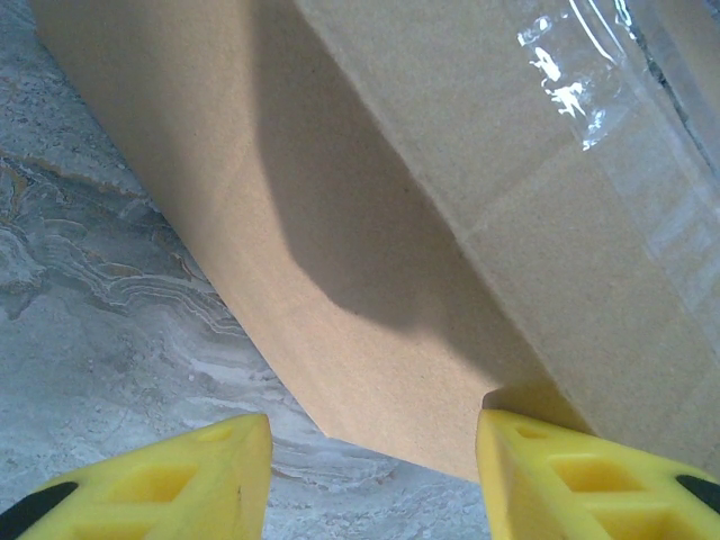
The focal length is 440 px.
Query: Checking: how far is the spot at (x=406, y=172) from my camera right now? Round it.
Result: 7 cm
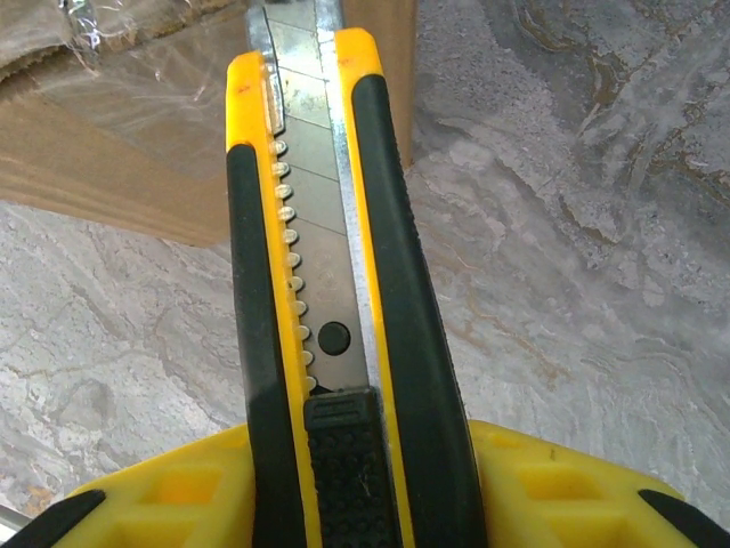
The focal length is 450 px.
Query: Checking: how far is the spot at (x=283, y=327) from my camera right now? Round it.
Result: 7 cm
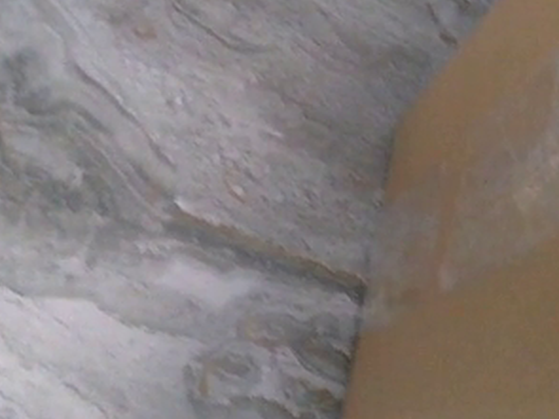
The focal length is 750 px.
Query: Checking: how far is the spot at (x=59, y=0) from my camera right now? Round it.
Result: 31 cm
